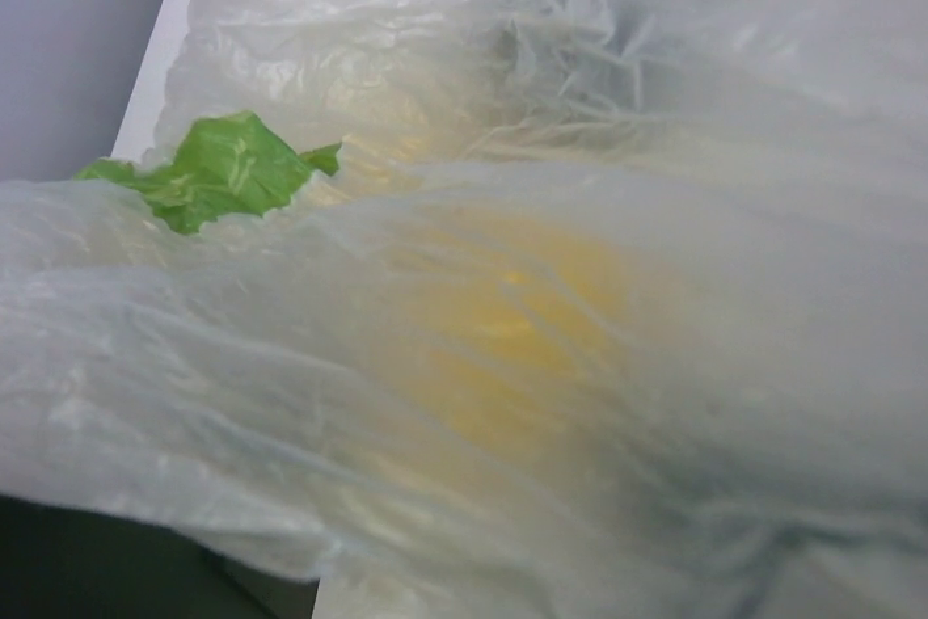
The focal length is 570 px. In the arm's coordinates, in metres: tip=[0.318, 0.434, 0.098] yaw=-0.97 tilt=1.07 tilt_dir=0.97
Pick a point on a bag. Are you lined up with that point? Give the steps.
Bag: pixel (724, 285)
Where the gripper would land if lowered straight down: (585, 367)
Error right in the image ≈ 0.052 m
Error up in the image ≈ 0.028 m
Image right, in the arm's axes = (cos(yaw), sin(yaw)) = (cos(-0.97), sin(-0.97)) = (0.565, -0.825)
Image up, in the arm's axes = (-sin(yaw), cos(yaw)) = (0.825, 0.565)
Move = error right * image right + error up * image up = 0.052 * (0.565, -0.825) + 0.028 * (0.825, 0.565) = (0.052, -0.027) m
Goal = tip + move = (0.318, 0.434) + (0.052, -0.027) = (0.370, 0.407) m
Length of the move = sqrt(0.052^2 + (-0.027)^2) = 0.059 m
Lined up (within 0.02 m)? 0.059 >= 0.02, so no
